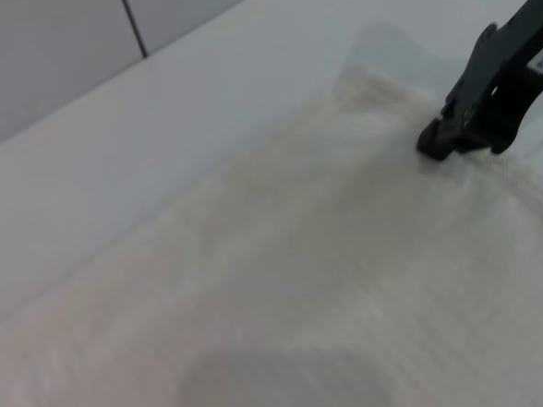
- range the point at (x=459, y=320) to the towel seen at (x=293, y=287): 3 inches
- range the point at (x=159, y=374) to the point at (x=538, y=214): 9 inches
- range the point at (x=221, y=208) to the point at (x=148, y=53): 6 inches
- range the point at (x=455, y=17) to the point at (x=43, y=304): 13 inches
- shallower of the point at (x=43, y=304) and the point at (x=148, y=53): the point at (x=43, y=304)
